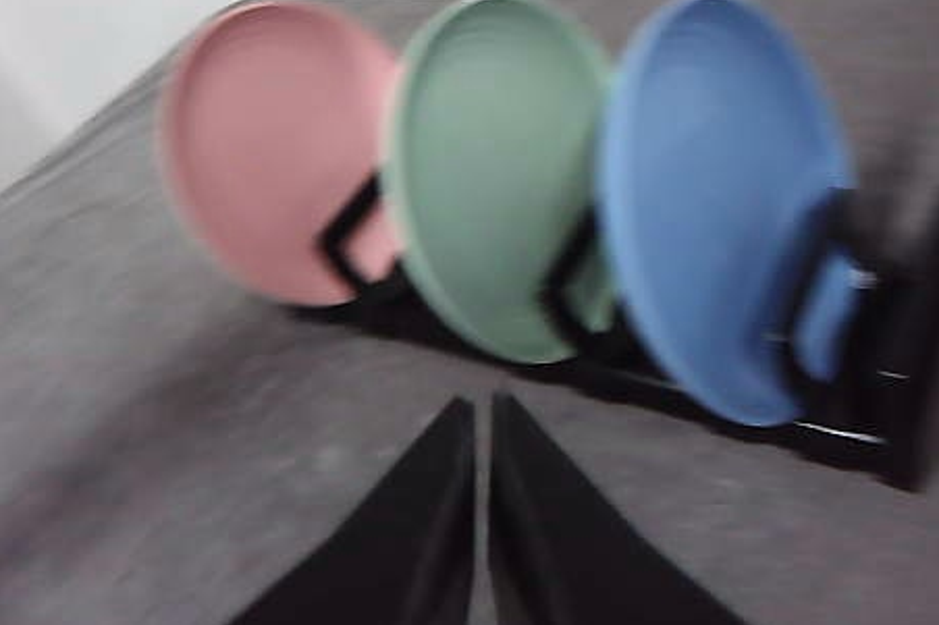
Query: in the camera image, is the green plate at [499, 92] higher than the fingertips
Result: Yes
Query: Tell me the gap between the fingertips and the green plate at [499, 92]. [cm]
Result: Approximately 40.3 cm
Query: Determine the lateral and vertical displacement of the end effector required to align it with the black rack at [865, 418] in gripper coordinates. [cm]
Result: 17.5 cm to the right, then 17.3 cm down
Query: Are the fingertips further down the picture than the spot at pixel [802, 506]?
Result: No
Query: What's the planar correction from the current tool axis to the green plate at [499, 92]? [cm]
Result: 1.2 cm to the right, then 5.8 cm down
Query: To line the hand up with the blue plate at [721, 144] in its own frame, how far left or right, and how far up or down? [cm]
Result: 11.9 cm to the right, then 6.7 cm down
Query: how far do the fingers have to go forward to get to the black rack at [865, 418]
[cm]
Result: Approximately 25.7 cm
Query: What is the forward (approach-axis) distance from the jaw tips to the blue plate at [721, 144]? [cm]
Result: Approximately 33.3 cm
